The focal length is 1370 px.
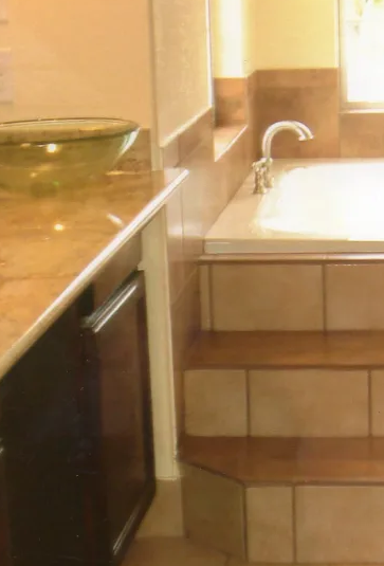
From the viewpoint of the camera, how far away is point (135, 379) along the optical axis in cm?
280

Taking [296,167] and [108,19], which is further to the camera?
[296,167]

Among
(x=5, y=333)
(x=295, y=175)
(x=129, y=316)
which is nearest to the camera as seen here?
(x=5, y=333)

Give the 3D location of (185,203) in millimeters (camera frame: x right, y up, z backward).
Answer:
(-15, 193, -3325)

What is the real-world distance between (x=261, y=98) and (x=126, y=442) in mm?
2438

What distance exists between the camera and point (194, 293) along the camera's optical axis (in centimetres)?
343

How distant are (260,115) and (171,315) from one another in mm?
1967

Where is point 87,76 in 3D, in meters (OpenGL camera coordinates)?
(-0.22, 0.44, -2.89)

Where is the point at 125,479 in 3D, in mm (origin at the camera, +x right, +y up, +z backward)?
(-131, -387, -2686)

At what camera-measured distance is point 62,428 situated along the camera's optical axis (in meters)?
2.41

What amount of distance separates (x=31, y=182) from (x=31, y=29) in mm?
490

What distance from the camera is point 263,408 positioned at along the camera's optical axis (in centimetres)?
325

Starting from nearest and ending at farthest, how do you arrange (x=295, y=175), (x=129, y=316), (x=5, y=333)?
(x=5, y=333) < (x=129, y=316) < (x=295, y=175)

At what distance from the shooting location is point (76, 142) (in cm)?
248

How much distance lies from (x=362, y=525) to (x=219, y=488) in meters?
0.33

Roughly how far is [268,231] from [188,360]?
0.53m

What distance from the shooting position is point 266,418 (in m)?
3.25

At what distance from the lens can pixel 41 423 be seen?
7.90ft

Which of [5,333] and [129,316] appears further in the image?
[129,316]

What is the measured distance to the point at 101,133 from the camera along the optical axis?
8.47ft

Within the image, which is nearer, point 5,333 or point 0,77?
point 5,333

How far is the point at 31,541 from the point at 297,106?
2.74 m

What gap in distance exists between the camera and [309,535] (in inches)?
119
